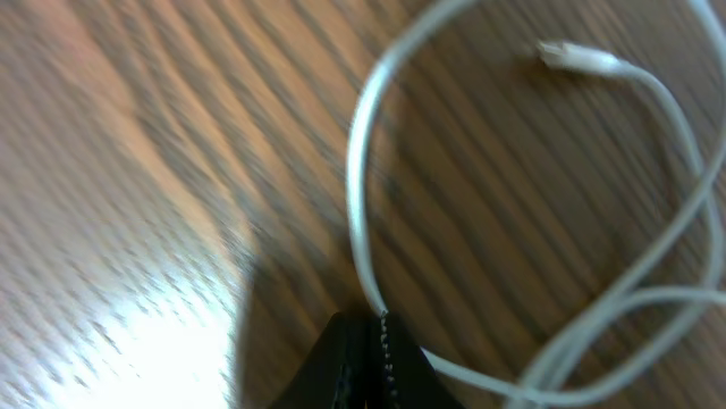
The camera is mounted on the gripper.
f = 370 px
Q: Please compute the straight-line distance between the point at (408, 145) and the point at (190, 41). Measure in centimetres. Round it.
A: 7cm.
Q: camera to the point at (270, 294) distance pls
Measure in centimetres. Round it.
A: 10cm.
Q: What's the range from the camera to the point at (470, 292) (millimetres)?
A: 107mm.
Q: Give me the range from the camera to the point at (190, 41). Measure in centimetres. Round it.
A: 10cm.
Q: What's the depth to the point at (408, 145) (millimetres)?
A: 106mm.
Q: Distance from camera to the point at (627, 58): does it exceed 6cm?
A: Yes.
